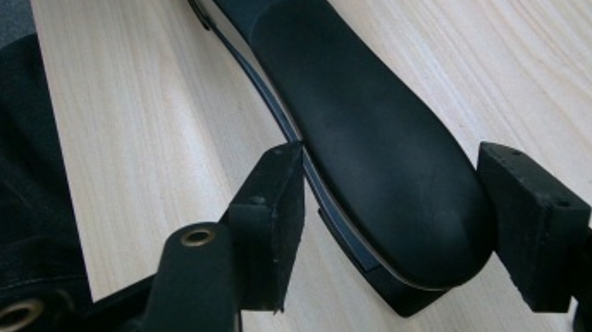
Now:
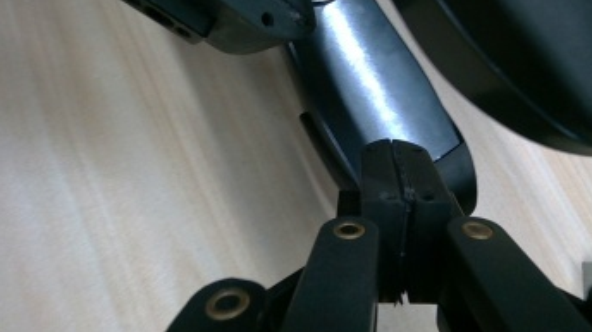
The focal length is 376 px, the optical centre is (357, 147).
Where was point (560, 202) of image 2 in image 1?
hidden
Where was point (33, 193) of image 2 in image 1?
[154, 252]
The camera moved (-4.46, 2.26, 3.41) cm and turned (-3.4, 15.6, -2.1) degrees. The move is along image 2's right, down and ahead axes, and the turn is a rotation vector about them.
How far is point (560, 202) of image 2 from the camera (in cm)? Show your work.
Match in image 1: hidden, so can't triangulate
Estimated depth ≈ 15.8 cm
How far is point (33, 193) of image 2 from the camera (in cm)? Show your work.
Match in image 1: (154, 252)
Lens distortion: small
Corrected for the turn = (154, 252) rotated by (3.4, -15.6, 2.1) degrees = (-5, 237)
Shift in y = 237 − 193 = 44 px
Pixels from centre = 237 − 147 = 90 px
Depth = (focal length × move down − pixels from centre × move ahead) ÷ shift = (376 × 2.26 − 90 × 3.41) ÷ 44 = (849.76 − 306.9) ÷ 44 = 542.86 ÷ 44 = 12.3 cm
